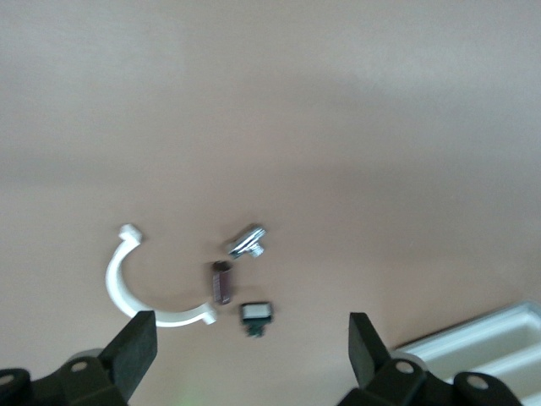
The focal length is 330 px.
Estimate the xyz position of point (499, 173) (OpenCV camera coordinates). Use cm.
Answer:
(35.1, -5.1, 50.4)

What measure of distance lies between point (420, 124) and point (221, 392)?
57.2 cm

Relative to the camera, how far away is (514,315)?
2.000ft

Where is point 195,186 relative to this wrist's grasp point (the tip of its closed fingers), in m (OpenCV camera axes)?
(-0.095, -0.090, 0.281)

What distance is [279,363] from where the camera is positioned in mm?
600

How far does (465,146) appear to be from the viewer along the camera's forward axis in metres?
0.48

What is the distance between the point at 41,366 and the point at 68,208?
29.6 centimetres

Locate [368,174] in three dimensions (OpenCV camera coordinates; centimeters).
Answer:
(13.9, -4.6, 47.4)

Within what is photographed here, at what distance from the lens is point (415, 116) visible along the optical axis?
0.45 m

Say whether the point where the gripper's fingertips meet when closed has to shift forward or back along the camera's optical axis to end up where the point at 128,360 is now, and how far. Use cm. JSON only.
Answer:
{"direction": "back", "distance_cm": 4.3}

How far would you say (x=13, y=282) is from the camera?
465 mm

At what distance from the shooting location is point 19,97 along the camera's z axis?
14.76 inches

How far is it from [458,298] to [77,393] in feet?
2.15

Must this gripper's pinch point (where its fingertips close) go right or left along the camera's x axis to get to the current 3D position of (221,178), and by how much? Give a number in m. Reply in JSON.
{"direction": "left", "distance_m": 0.059}

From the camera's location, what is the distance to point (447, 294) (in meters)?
0.59

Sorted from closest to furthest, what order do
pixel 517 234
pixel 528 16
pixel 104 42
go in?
pixel 104 42, pixel 528 16, pixel 517 234

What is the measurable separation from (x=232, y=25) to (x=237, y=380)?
0.58m

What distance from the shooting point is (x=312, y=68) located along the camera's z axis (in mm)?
406

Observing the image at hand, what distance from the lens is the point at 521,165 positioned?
1.651 feet

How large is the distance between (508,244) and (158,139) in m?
0.59

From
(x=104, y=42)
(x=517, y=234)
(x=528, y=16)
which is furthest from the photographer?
(x=517, y=234)

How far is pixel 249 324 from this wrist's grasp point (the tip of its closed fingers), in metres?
0.37

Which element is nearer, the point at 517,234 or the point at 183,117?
the point at 183,117

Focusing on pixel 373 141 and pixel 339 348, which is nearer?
pixel 373 141

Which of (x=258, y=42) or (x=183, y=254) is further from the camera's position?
(x=183, y=254)

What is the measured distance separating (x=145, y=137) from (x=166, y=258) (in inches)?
7.03

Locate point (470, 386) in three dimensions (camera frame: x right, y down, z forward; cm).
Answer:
(5.8, 5.2, 9.5)
